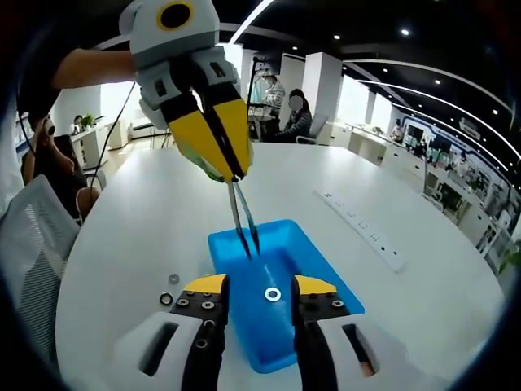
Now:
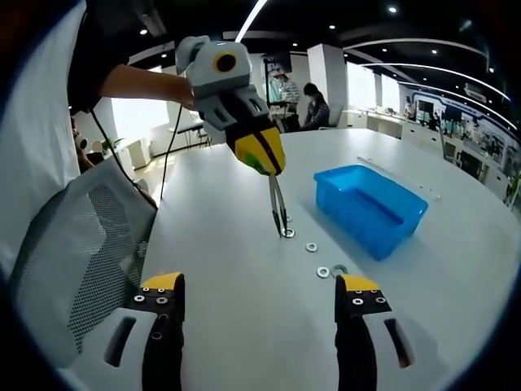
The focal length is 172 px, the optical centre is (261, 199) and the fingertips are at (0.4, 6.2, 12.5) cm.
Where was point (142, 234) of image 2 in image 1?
[67, 249]
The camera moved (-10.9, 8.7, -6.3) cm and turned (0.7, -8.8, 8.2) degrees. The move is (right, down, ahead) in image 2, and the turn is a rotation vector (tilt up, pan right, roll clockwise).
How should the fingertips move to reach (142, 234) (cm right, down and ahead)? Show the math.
Same point in image 1: (67, 249)
Lens distortion: too large to triangulate
Depth ≈ 25.9 cm
Right of the camera ≈ -21.8 cm
Down from the camera ≈ 6.4 cm
Offset = (right, down, depth) - fingertips = (-21.8, 6.4, 25.9) - (0.4, 6.2, 12.5) = (-22.2, 0.2, 13.4) cm
Between the fingers? no
